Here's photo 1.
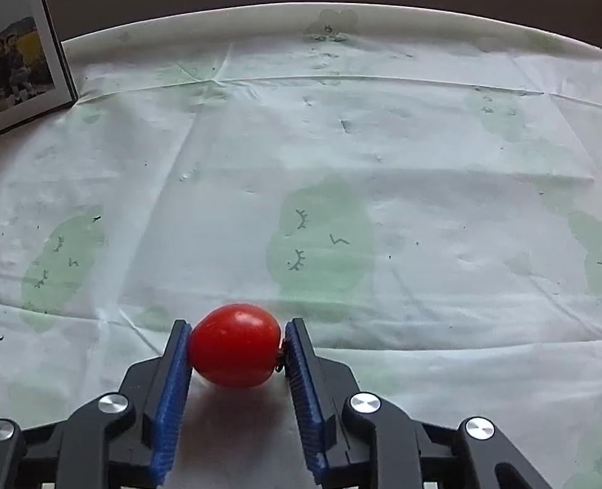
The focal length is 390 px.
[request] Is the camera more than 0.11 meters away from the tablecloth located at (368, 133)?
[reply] yes
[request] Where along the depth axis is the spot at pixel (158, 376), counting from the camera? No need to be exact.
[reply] roughly 0.09 meters
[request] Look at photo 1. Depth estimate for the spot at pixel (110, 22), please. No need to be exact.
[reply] roughly 0.55 meters
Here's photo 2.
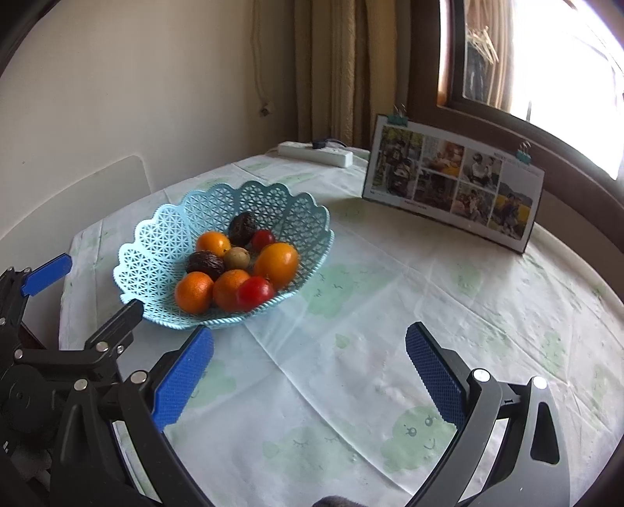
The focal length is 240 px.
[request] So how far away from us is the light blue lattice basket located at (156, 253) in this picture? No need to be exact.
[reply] roughly 0.24 meters
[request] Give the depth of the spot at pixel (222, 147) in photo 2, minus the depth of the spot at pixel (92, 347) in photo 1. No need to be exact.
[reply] 0.62 meters
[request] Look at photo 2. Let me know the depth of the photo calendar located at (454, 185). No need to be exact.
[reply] roughly 0.30 meters
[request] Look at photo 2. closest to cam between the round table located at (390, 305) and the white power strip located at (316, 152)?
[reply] the round table
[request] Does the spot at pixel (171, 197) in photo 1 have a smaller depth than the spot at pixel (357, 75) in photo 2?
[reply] yes
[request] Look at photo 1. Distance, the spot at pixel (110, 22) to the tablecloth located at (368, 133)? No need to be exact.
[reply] roughly 0.62 meters
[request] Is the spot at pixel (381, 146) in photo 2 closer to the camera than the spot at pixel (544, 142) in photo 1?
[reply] no
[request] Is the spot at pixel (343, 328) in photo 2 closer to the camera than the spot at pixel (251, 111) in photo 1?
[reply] yes
